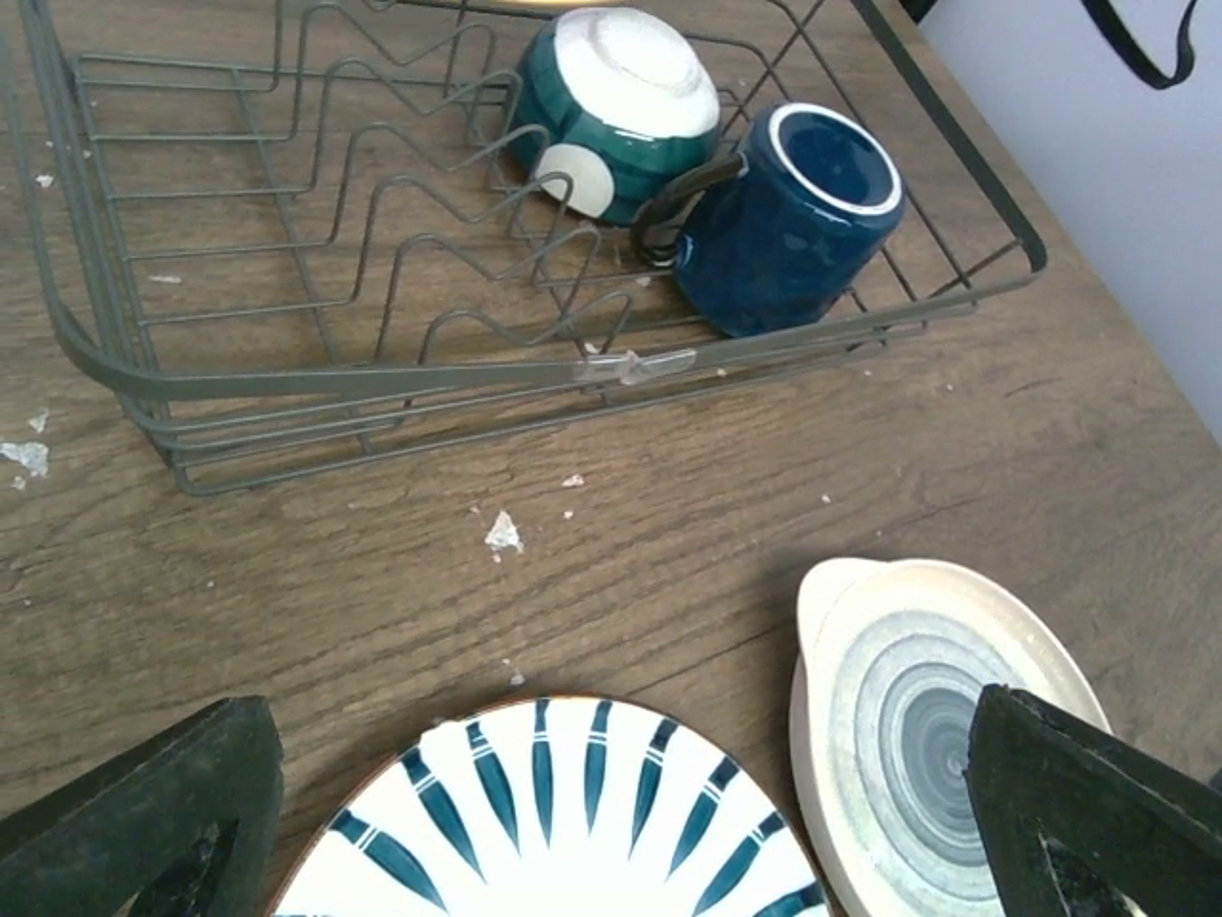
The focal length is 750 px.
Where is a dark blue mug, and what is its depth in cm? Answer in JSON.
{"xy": [804, 201], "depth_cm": 32.2}
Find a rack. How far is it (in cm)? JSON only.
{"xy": [319, 268], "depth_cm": 32.6}
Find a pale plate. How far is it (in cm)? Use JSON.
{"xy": [548, 807], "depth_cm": 25.6}
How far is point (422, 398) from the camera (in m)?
0.32
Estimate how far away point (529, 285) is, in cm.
37.3
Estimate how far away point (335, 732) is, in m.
0.25
